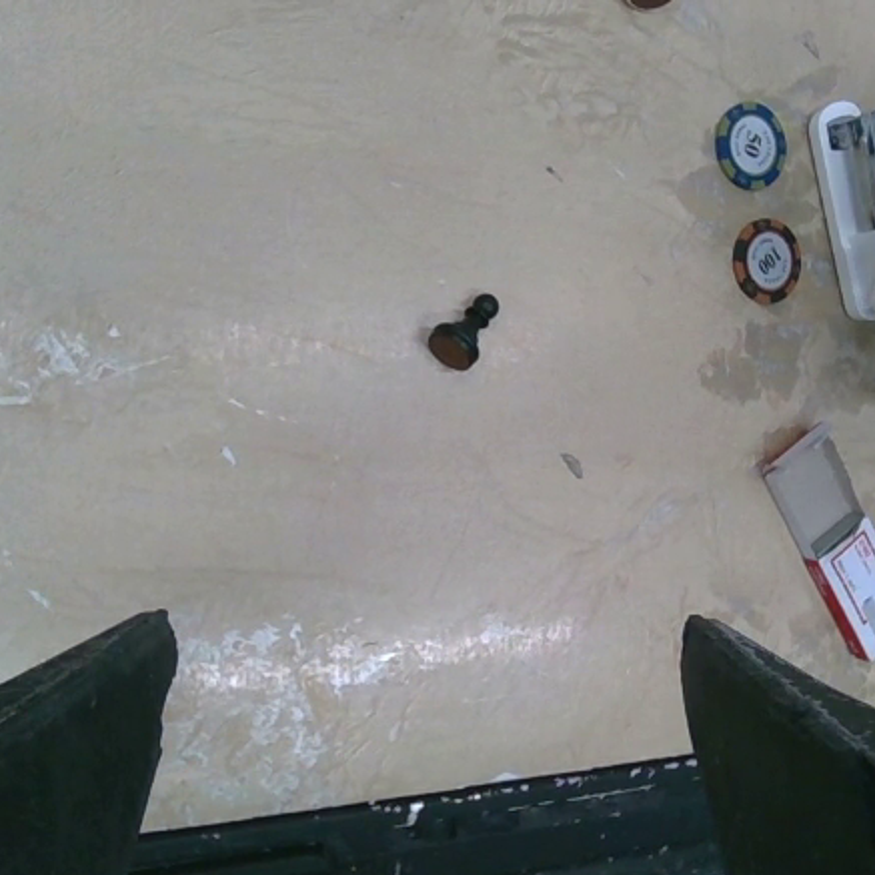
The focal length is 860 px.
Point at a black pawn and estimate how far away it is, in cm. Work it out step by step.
Position in the image: (451, 341)
Opposite edges: (440, 359), (498, 301)
Apparent span = √((498 − 440)² + (359 − 301)²) = 82 px
Actual span ≈ 3.4 cm
Depth = focal length × actual span ÷ apparent span = 860 × 3.4 ÷ 82 = 35.7 cm
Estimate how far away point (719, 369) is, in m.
0.407
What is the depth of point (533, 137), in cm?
35.9
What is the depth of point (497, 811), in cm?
37.7
